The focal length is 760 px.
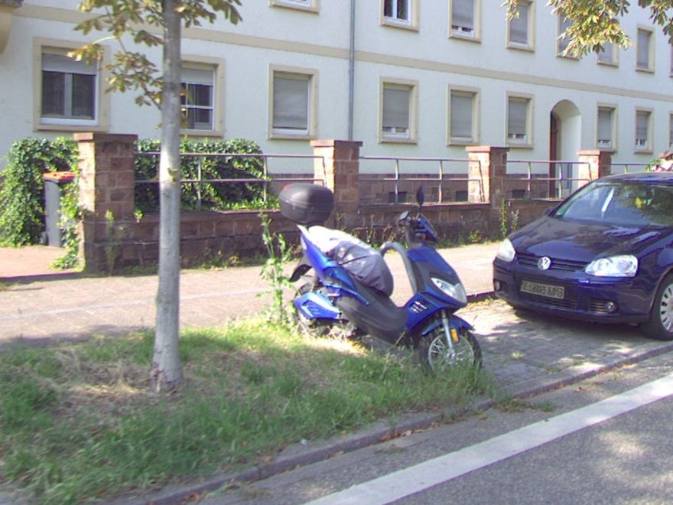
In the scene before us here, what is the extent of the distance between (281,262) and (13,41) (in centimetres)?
961

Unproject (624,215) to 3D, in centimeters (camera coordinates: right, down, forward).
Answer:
(297, -38, 795)

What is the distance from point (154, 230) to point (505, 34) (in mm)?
16757

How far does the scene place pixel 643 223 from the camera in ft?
24.5

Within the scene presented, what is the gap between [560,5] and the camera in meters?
11.8

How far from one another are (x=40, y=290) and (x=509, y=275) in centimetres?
468

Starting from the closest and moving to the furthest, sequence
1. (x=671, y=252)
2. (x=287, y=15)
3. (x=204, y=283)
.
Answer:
(x=671, y=252)
(x=204, y=283)
(x=287, y=15)

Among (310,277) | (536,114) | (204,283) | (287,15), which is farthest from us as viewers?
(536,114)

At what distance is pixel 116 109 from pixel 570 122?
17.0 m

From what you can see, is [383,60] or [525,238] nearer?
[525,238]

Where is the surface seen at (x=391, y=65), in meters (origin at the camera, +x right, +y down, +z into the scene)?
(1.47, -4.77, 19.80)

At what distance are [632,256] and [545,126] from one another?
18.5m

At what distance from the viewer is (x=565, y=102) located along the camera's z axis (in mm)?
25773

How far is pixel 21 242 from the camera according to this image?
11.2 meters

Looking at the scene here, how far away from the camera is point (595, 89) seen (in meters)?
26.4

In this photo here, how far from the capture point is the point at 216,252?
31.5 ft

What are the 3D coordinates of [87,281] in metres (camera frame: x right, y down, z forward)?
(-2.65, 0.29, 8.08)

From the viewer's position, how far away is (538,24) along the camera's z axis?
78.4ft

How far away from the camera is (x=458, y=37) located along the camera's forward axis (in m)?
21.5

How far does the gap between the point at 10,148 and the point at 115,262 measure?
12.0ft

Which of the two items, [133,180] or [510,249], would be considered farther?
[133,180]

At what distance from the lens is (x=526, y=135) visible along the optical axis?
956 inches

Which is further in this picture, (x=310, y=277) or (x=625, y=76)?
(x=625, y=76)
